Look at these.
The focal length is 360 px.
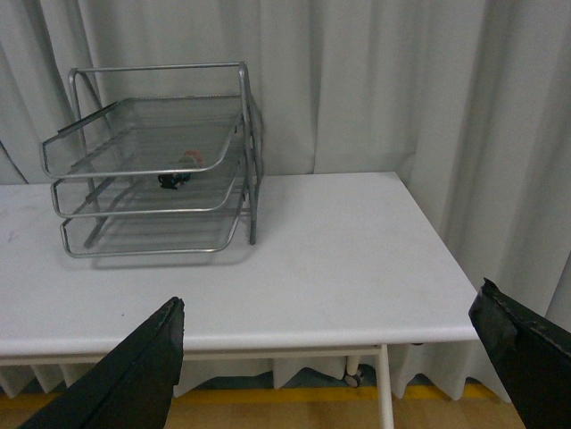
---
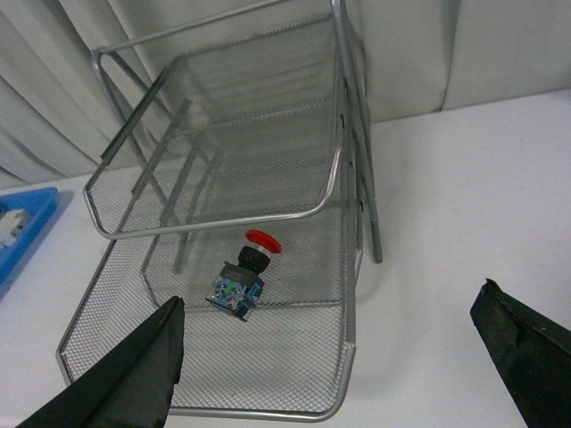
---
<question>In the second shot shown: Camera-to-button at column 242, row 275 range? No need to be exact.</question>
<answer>318mm.</answer>
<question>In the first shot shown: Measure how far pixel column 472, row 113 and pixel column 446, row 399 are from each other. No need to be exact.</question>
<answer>802mm.</answer>
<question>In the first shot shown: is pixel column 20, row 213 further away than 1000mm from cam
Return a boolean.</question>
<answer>False</answer>
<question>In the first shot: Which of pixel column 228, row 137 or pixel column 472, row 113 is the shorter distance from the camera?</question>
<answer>Pixel column 228, row 137.</answer>
